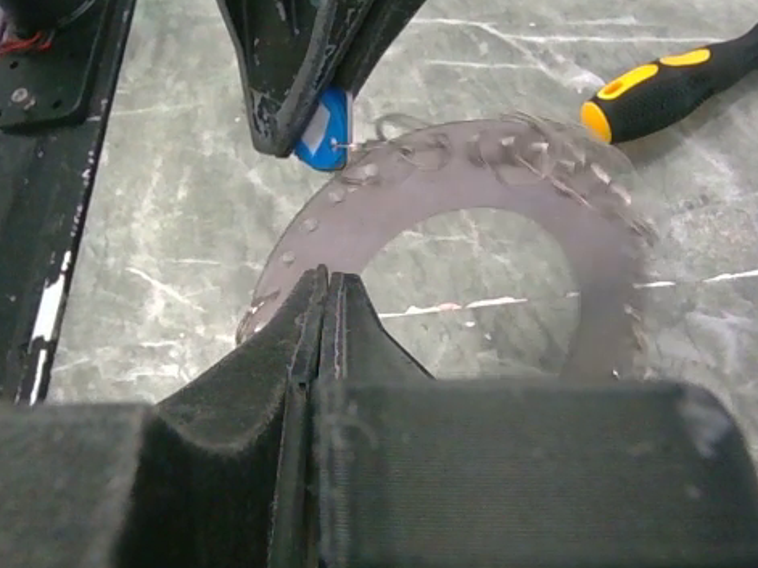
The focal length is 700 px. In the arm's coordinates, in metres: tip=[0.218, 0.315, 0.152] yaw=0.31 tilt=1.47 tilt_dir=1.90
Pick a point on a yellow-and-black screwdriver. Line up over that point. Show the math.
Yellow-and-black screwdriver: pixel (647, 100)
Going straight down, the gripper lands at: (424, 458)
Offset right in the picture ~ 0.106 m
Offset up in the picture ~ 0.135 m
Picture right, in the arm's axes = (cos(yaw), sin(yaw)) = (cos(0.31), sin(0.31)) = (0.952, 0.305)
Picture up, in the arm's axes = (-sin(yaw), cos(yaw)) = (-0.305, 0.952)
Move = offset right * picture right + offset up * picture up = 0.106 * (0.952, 0.305) + 0.135 * (-0.305, 0.952) = (0.060, 0.161) m
Target = tip + move = (0.218, 0.315) + (0.060, 0.161) = (0.278, 0.476) m
Length of the move = sqrt(0.060**2 + 0.161**2) = 0.172 m
Lined up to begin with (within 0.02 m)? 0.172 >= 0.02, so no
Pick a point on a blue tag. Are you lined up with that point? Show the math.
Blue tag: pixel (321, 148)
Going straight down, the gripper lands at: (424, 458)
Offset right in the picture ~ -0.007 m
Offset up in the picture ~ 0.046 m
Picture right, in the arm's axes = (cos(yaw), sin(yaw)) = (cos(0.31), sin(0.31)) = (0.952, 0.305)
Picture up, in the arm's axes = (-sin(yaw), cos(yaw)) = (-0.305, 0.952)
Move = offset right * picture right + offset up * picture up = -0.007 * (0.952, 0.305) + 0.046 * (-0.305, 0.952) = (-0.021, 0.042) m
Target = tip + move = (0.218, 0.315) + (-0.021, 0.042) = (0.197, 0.357) m
Length of the move = sqrt((-0.021)**2 + 0.042**2) = 0.047 m
Lined up (within 0.02 m)? 0.047 >= 0.02, so no
